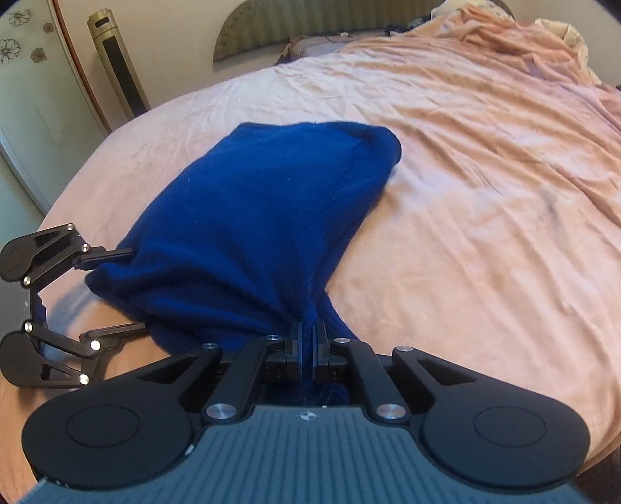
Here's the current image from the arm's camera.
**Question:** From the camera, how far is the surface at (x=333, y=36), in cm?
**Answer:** 110.5 cm.

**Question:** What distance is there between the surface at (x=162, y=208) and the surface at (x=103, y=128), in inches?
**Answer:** 65.3 in.

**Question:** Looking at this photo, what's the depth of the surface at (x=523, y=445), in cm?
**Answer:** 3.8 cm.

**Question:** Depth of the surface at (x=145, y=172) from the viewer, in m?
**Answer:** 0.381 m.

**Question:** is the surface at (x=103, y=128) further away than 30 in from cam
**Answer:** Yes.

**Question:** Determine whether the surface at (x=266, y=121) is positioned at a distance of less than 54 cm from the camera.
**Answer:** Yes.

